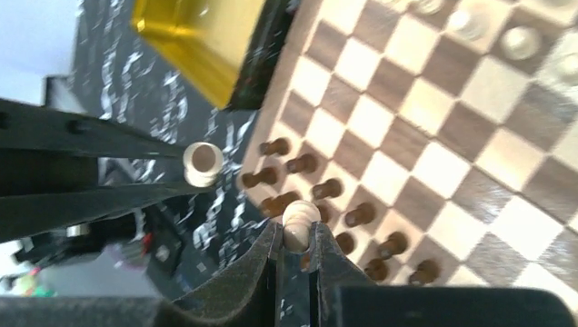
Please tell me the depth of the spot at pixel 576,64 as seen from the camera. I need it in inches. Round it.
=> 8
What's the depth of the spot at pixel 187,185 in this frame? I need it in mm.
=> 247
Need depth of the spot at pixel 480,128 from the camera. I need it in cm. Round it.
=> 23
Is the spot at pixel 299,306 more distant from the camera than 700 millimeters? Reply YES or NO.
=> NO.
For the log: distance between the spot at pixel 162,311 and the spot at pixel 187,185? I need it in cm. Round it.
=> 22
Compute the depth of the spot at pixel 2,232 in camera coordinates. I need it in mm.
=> 182
